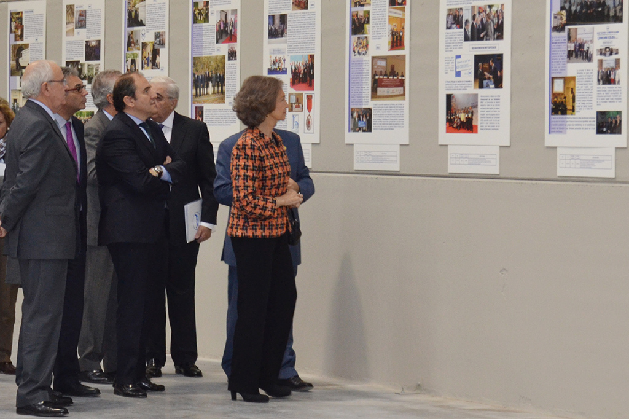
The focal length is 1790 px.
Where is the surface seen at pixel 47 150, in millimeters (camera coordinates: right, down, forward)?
(-1366, -303, 9183)

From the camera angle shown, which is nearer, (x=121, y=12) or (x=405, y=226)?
(x=405, y=226)

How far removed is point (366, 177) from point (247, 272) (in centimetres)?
169

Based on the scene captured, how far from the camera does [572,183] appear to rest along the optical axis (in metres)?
9.48

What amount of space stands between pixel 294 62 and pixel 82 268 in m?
2.46

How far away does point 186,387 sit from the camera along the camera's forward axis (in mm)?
10889

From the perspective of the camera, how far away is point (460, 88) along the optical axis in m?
10.3

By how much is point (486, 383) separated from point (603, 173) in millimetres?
1567

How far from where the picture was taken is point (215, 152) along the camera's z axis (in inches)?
504

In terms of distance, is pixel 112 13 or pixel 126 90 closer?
pixel 126 90

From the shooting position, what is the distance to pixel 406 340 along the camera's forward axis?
428 inches

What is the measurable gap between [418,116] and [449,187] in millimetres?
521

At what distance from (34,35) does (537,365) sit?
22.2ft

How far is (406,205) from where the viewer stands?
1079cm

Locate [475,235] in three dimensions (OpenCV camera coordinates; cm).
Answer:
(92, 15, 1022)

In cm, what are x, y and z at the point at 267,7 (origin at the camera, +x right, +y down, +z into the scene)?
(-32, -137, 1212)

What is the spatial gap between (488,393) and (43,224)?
108 inches

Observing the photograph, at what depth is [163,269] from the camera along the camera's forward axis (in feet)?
33.5

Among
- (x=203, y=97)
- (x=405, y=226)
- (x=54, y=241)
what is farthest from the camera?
(x=203, y=97)

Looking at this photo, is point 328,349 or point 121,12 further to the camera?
point 121,12

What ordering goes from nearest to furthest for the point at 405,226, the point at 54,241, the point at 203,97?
the point at 54,241 < the point at 405,226 < the point at 203,97

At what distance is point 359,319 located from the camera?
11304 mm

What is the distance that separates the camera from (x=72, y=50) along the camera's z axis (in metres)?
14.5
